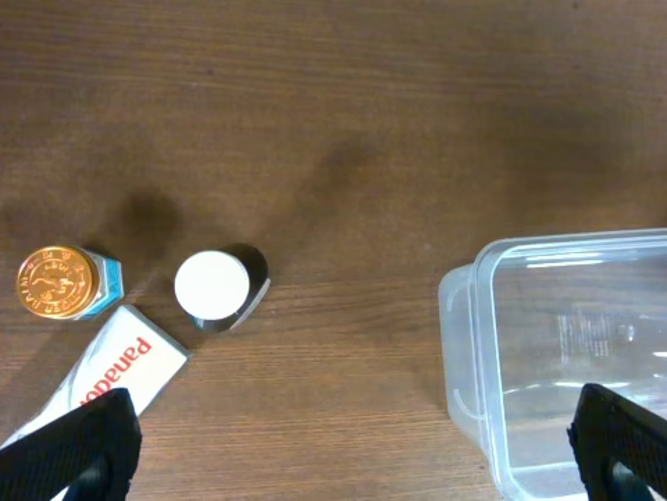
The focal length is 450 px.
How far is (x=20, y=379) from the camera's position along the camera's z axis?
0.289 metres

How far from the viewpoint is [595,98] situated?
34.9 centimetres

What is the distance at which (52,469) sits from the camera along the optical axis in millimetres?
72

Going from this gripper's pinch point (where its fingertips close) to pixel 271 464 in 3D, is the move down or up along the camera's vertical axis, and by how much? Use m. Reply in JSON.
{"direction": "down", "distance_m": 0.105}

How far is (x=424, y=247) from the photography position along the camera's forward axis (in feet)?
1.055

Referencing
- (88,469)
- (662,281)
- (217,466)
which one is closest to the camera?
(88,469)

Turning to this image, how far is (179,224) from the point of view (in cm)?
30.9

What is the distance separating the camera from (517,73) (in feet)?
1.133

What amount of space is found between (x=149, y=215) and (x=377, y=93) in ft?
0.597

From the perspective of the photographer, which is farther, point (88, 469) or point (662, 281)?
point (662, 281)

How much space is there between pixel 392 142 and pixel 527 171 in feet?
0.350

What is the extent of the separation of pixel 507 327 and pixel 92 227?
0.961ft

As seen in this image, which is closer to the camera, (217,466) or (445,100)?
(217,466)

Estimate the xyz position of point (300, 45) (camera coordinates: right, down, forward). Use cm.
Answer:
(-2.4, -15.0, 33.2)

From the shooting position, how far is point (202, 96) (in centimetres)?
32.1

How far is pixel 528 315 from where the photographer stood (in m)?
0.322

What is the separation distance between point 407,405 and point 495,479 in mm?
101

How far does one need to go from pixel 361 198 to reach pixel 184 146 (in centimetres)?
12.7

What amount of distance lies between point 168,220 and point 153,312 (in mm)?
61

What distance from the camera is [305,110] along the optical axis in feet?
1.069

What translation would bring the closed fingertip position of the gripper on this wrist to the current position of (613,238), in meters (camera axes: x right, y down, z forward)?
(0.142, -0.040, 0.132)

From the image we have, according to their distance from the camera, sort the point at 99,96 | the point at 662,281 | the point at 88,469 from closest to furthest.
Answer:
the point at 88,469, the point at 99,96, the point at 662,281

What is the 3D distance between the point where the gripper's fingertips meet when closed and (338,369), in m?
0.217

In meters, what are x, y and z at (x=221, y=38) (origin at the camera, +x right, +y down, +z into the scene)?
(-0.080, -0.152, 0.327)

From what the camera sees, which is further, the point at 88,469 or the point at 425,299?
the point at 425,299

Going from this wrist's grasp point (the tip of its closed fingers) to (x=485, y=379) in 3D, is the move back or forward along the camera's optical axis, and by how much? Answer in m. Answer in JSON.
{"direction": "forward", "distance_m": 0.121}

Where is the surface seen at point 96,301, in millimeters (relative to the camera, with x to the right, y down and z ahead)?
(-133, 29, 261)
